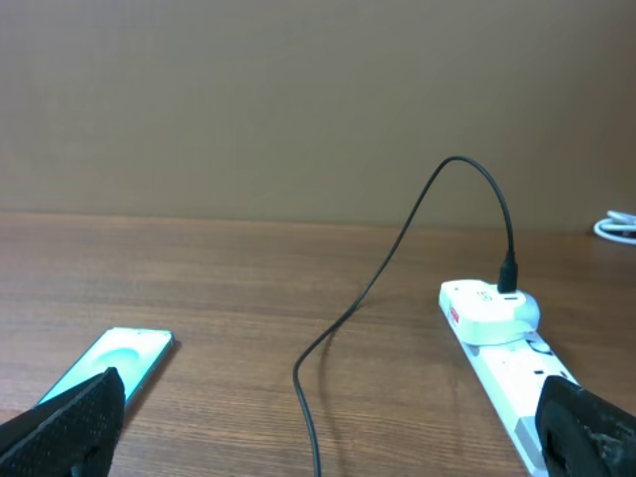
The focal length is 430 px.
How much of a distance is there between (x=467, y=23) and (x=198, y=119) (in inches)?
14.57

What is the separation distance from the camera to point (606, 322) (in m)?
0.41

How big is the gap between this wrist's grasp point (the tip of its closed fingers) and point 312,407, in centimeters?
25.1

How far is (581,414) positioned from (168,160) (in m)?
0.63

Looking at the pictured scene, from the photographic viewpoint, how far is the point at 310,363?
14.54 inches

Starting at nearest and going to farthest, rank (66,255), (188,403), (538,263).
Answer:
1. (188,403)
2. (538,263)
3. (66,255)

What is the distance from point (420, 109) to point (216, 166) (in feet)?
0.97

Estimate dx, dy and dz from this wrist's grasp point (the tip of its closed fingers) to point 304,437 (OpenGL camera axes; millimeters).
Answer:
(-12, -105, -207)

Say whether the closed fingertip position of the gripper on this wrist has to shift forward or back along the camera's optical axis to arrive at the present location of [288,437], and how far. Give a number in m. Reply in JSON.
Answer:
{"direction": "forward", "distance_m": 0.207}

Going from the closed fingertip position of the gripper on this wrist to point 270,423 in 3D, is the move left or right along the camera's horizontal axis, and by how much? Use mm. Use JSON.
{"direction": "left", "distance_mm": 37}

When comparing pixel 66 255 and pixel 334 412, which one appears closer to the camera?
pixel 334 412

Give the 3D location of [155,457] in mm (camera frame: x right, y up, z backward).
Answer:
(-109, -147, -291)

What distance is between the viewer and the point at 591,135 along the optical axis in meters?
0.55

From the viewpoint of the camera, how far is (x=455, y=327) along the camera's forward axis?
0.37m

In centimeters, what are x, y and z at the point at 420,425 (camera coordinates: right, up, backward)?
(7.4, -13.6, -30.8)

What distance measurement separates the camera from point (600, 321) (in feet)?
1.35

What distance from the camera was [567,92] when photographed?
20.68 inches

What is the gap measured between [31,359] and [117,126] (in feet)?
1.18

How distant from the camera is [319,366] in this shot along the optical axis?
1.200ft

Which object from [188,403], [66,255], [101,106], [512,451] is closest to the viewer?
[512,451]

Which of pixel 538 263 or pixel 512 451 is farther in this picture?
pixel 538 263

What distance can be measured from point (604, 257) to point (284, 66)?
1.563ft

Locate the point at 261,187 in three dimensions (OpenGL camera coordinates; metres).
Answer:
(-0.082, 0.075, -0.634)

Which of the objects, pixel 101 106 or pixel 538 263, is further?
pixel 101 106

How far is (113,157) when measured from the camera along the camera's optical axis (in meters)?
0.64

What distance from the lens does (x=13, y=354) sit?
1.273 ft

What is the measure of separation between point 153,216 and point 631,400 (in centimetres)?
62.9
